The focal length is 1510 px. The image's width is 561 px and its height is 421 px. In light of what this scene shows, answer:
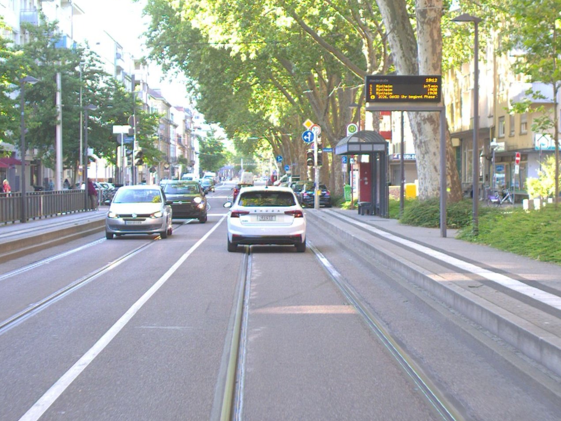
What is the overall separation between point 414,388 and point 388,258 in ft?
50.4

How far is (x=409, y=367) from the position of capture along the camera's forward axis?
12.6 meters

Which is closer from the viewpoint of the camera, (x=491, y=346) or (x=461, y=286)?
(x=491, y=346)

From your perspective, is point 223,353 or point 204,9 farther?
point 204,9

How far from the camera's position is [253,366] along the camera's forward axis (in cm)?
1282

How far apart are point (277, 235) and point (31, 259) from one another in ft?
18.0

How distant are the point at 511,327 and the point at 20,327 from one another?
5433mm

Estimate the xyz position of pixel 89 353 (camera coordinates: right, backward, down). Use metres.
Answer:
(-1.70, -13.50, 1.26)

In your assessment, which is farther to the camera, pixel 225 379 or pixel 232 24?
pixel 232 24

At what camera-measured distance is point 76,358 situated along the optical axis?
12940 mm

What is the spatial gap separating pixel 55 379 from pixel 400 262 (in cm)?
1336

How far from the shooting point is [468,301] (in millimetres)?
15956

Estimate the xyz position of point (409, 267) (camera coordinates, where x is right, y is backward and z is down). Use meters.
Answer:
(1.94, -22.91, 0.85)

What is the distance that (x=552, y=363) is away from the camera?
37.0 ft

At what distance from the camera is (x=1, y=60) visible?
229 feet

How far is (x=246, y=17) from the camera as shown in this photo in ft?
230

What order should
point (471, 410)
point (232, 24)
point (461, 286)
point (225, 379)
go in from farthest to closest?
point (232, 24) → point (461, 286) → point (225, 379) → point (471, 410)

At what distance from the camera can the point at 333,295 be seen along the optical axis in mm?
20479

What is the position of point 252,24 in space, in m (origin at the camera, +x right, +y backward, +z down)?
(-1.28, -68.18, -8.34)

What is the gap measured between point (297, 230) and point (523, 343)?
19.4m

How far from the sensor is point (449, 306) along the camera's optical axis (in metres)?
16.7

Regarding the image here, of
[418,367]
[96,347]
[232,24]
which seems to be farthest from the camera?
[232,24]

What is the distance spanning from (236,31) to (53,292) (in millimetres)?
51647
